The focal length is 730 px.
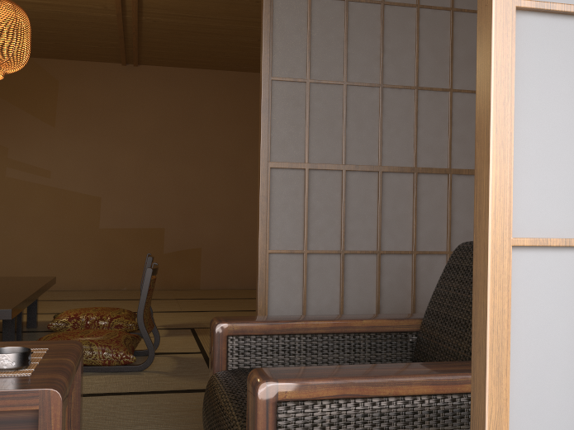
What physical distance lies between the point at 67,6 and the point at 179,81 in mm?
2382

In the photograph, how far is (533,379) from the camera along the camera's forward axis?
3.34m

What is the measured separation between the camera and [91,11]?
6125mm

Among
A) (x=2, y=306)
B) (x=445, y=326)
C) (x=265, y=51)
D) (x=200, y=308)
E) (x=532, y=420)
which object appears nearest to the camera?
(x=445, y=326)

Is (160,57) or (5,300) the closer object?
(5,300)

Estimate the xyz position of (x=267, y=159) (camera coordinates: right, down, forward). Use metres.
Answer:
(-0.07, -0.19, 2.48)

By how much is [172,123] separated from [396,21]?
16.7 feet

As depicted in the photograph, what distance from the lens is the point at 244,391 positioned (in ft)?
5.62

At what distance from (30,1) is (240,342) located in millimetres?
4753

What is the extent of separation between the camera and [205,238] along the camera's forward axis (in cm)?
837

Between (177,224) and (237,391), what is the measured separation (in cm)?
669

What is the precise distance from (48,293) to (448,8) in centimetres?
616

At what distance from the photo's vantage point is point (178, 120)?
27.3 feet

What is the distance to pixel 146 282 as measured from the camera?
389 centimetres

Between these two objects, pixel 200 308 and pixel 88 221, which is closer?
pixel 200 308

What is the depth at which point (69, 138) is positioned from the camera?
8.08 meters

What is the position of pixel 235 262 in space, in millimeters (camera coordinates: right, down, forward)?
(-584, 539, 8432)

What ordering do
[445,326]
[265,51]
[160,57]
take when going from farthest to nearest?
[160,57], [265,51], [445,326]

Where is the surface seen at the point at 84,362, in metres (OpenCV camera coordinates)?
(-1.04, 0.76, 3.84)

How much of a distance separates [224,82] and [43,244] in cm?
267

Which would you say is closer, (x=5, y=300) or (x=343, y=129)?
(x=343, y=129)

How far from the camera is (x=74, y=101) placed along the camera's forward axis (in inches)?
319

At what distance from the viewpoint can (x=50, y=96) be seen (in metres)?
8.04
